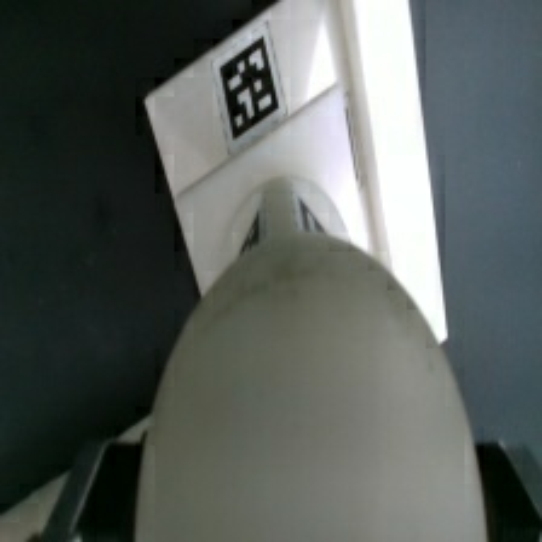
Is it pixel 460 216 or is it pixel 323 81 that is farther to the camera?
pixel 460 216

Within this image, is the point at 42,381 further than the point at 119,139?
Yes

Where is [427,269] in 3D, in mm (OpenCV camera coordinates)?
(68, 1, 171)

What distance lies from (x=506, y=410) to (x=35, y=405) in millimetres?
266

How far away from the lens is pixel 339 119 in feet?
0.39

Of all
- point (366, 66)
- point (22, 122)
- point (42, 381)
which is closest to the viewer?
point (366, 66)

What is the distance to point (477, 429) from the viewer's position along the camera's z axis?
0.756 ft

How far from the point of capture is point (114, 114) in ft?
0.57

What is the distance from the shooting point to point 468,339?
0.709 feet

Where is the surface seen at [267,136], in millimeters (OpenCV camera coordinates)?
(-2, -23, 120)

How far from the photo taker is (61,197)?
0.587ft

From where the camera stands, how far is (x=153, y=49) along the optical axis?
16.9 centimetres

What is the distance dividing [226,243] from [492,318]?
16.5 centimetres

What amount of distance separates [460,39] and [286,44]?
8.5cm

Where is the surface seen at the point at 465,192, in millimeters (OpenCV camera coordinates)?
(98, -21, 197)

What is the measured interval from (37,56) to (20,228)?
1.85 inches

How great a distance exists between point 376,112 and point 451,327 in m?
0.10

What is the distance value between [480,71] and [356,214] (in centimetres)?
10.1

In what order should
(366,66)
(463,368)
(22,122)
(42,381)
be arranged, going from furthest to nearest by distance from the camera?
1. (463,368)
2. (42,381)
3. (22,122)
4. (366,66)

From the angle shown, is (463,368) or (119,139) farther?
(463,368)

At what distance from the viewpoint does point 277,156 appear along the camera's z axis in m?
0.12

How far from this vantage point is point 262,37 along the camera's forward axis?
0.16 m

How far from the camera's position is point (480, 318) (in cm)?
21.4
